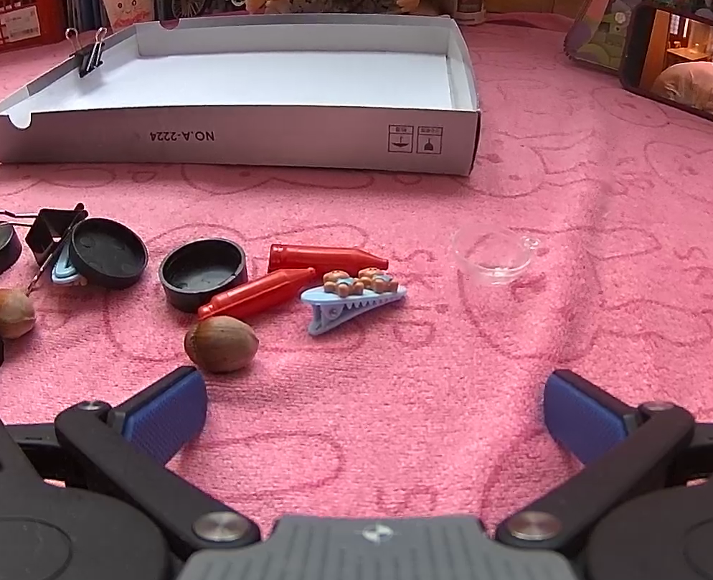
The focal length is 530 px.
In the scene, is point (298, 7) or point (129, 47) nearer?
point (129, 47)

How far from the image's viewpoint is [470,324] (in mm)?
186

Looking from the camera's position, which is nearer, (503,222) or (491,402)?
(491,402)

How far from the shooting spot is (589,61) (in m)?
0.42

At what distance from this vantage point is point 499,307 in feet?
0.63

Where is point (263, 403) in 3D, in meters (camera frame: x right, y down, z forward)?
(-0.029, 0.035, 0.161)

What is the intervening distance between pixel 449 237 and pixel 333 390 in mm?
93

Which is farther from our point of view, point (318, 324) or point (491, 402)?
point (318, 324)

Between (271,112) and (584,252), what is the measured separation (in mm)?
161

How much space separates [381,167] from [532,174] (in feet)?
0.27

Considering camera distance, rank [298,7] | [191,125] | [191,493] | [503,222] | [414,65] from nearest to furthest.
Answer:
[191,493] → [503,222] → [191,125] → [414,65] → [298,7]

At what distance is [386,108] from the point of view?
244 millimetres

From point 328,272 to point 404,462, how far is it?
0.271 ft

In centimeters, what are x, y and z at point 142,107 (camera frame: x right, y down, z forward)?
(-11.4, -9.4, 25.4)

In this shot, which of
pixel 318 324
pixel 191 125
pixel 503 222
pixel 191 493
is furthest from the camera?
pixel 191 125

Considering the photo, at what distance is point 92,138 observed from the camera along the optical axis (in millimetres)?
269

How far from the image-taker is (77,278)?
188 mm

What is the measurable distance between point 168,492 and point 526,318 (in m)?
0.15

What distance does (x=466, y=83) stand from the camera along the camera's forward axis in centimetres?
29.6

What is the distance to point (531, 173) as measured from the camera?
271 mm

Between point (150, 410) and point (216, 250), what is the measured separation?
0.11 meters

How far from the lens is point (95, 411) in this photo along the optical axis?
8.8 cm

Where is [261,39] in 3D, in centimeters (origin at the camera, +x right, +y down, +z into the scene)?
(-8.7, -22.2, 43.5)
